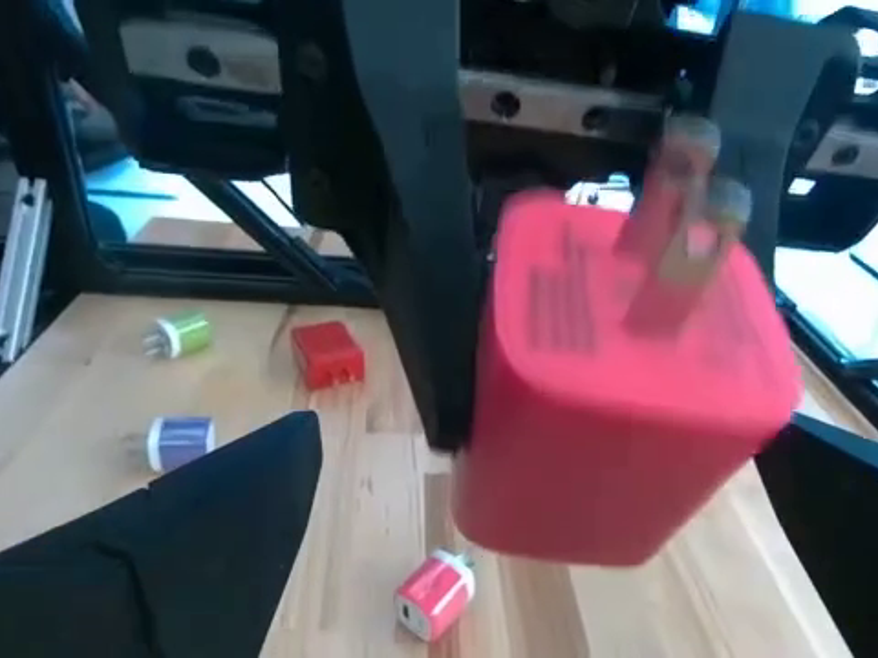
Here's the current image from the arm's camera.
### Depth to the red block at (330, 357), please. No need to be exact.
~0.47 m

### How wide is the red block at (330, 357) where the fingers would close on it? No need to be exact.
~0.05 m

